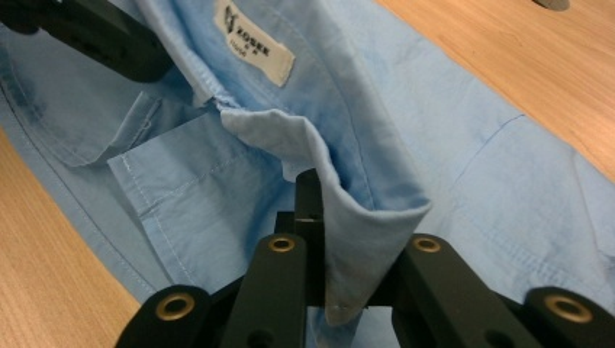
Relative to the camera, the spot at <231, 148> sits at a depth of 14 cm.
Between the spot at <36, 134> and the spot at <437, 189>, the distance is 21 cm.
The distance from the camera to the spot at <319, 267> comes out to 8 cm.
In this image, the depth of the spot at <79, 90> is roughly 17 cm.
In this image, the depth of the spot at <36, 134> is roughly 16 cm.
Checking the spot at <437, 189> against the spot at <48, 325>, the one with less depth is the spot at <48, 325>.
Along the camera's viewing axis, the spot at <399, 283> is 7 cm out.
